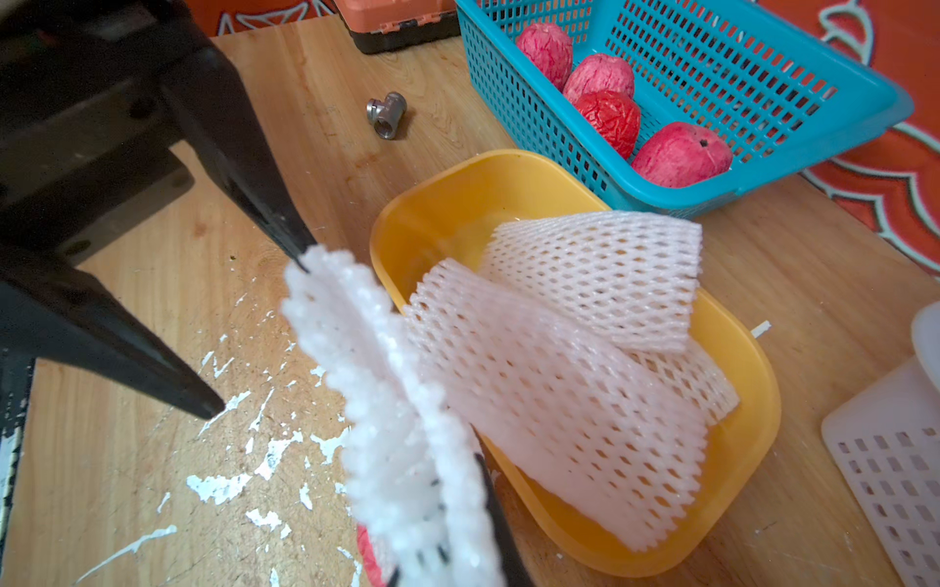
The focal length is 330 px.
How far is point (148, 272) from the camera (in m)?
0.244
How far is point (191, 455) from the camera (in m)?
0.196
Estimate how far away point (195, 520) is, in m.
0.183
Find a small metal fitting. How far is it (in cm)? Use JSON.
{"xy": [387, 114], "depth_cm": 32.7}
